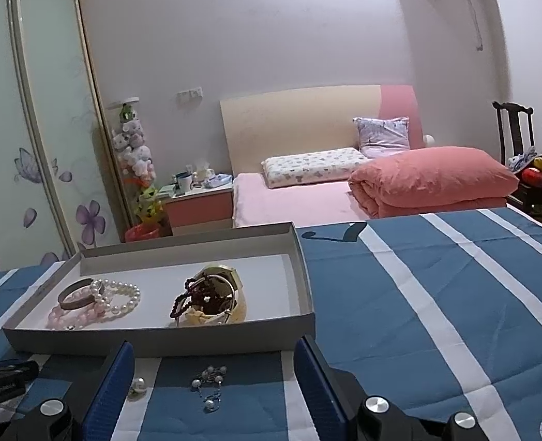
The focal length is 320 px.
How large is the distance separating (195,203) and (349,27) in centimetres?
173.5

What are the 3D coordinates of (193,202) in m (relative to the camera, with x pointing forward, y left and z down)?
(1.997, 0.488, -0.121)

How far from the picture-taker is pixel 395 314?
270mm

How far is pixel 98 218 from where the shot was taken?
1869 millimetres

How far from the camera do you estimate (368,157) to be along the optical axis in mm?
2016

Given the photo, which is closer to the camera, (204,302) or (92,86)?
(204,302)

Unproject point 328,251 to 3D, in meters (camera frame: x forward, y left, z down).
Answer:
(0.409, -0.074, 0.039)

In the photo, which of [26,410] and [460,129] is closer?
[26,410]

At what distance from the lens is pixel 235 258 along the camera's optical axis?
0.415 metres

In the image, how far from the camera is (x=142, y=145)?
2.033m

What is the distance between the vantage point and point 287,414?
18.3cm

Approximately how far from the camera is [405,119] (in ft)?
7.089

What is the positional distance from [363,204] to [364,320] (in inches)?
48.49

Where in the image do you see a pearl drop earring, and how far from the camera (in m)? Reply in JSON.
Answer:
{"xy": [210, 378], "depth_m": 0.217}

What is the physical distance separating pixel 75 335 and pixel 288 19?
7.760 feet

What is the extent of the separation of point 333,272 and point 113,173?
2.224 m

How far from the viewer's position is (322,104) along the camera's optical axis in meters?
2.142

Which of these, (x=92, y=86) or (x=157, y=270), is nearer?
(x=157, y=270)
